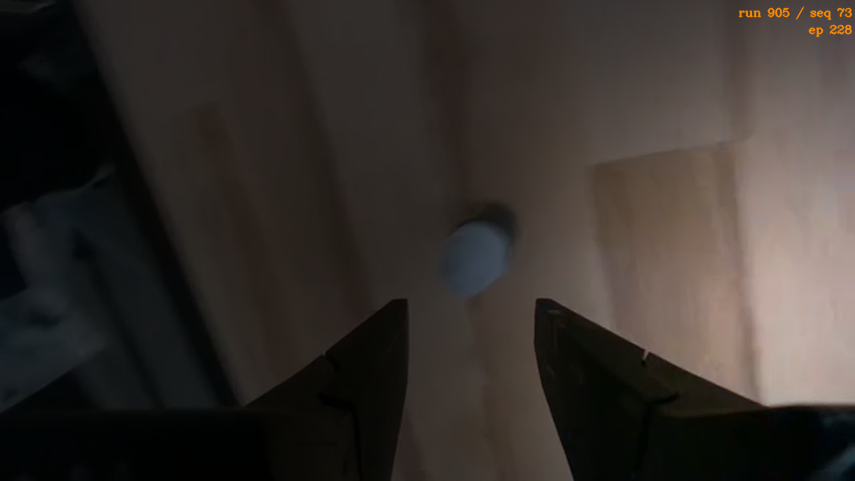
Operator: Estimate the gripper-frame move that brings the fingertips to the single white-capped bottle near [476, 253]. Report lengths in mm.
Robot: right: 1mm; up: 12mm; forward: 13mm
